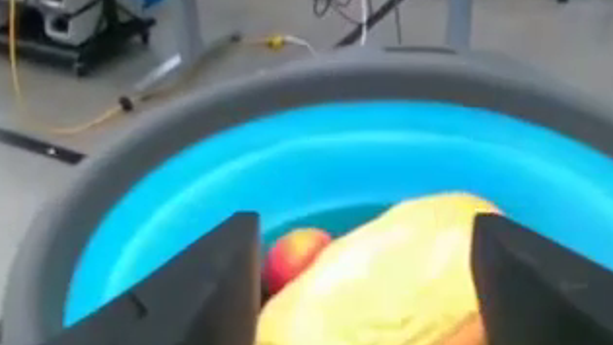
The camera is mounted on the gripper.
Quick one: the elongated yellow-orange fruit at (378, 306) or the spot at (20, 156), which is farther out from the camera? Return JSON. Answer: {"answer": "spot at (20, 156)"}
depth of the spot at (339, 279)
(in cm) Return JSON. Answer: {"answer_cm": 19.1}
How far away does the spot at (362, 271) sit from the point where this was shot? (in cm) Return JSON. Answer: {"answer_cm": 19.2}
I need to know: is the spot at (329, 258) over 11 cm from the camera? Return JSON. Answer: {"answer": true}
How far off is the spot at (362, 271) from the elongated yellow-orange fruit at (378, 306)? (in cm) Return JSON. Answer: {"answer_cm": 1.2}
